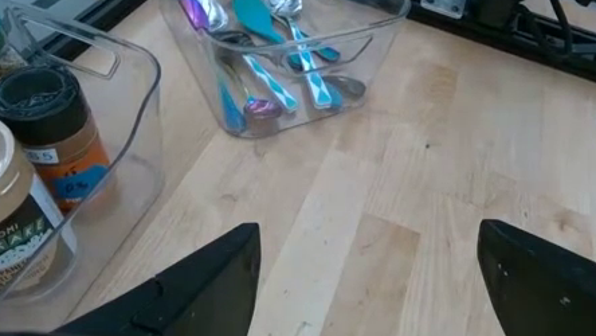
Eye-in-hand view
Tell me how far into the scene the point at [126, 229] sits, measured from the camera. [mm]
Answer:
312
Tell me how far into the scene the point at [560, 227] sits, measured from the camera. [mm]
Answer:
348
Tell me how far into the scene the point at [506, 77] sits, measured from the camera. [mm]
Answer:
459
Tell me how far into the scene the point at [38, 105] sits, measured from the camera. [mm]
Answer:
243
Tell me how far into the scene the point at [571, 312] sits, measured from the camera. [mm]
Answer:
69
